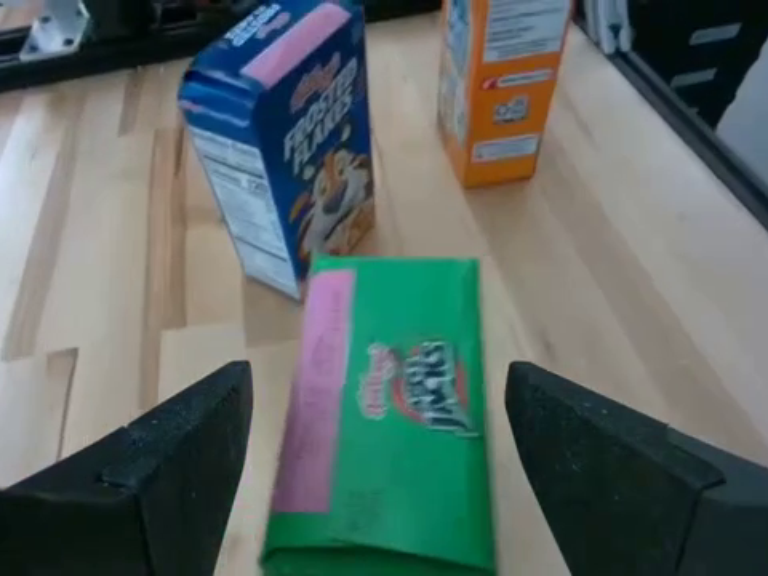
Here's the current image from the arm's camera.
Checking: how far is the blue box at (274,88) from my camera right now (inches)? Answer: 7.0 in
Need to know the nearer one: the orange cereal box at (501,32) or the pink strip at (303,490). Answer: the pink strip
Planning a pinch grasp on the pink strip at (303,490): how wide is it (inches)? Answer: 0.4 in
